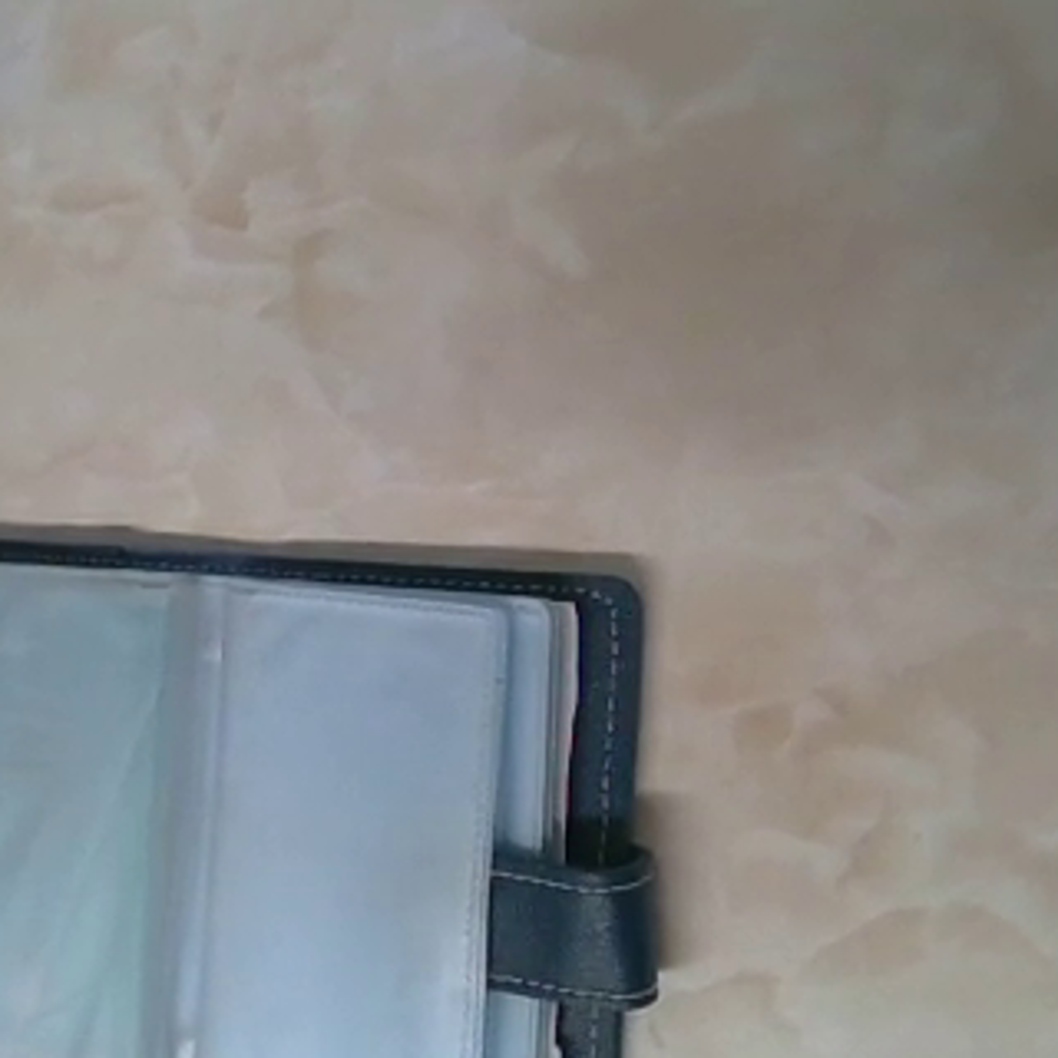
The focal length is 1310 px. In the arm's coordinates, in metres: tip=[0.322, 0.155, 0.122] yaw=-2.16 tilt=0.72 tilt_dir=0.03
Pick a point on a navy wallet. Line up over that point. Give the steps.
Navy wallet: at (226, 874)
Where the gripper would land: (811, 826)
Error right in the image ≈ -0.097 m
Error up in the image ≈ -0.012 m
Image right, in the arm's axes = (cos(yaw), sin(yaw)) = (cos(-2.16), sin(-2.16)) = (-0.556, -0.831)
Image up, in the arm's axes = (-sin(yaw), cos(yaw)) = (0.831, -0.556)
Move = error right × image right + error up × image up = -0.097 × (-0.556, -0.831) + (-0.012) × (0.831, -0.556) = (0.044, 0.087) m
Goal = tip + move = (0.322, 0.155) + (0.044, 0.087) = (0.366, 0.242) m
Distance to move = √(0.044² + 0.087²) = 0.097 m
Already lined up (within 0.02 m)? 0.097 ≥ 0.02, so no
